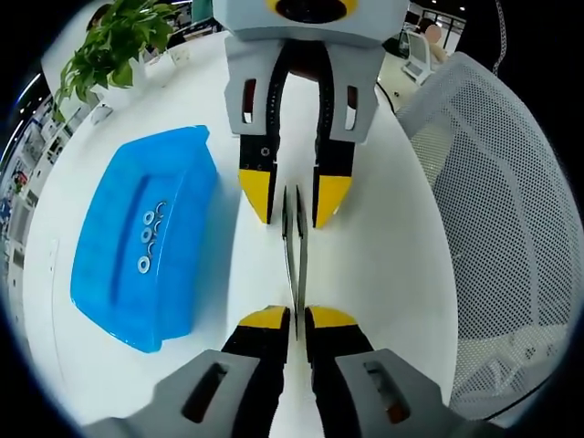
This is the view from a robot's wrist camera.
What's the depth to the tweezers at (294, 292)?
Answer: About 12.8 centimeters
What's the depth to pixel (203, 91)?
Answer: About 26.4 centimeters
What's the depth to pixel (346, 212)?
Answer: About 15.7 centimeters
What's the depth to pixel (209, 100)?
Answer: About 24.5 centimeters
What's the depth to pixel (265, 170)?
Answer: About 11.4 centimeters
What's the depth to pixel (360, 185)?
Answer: About 16.9 centimeters
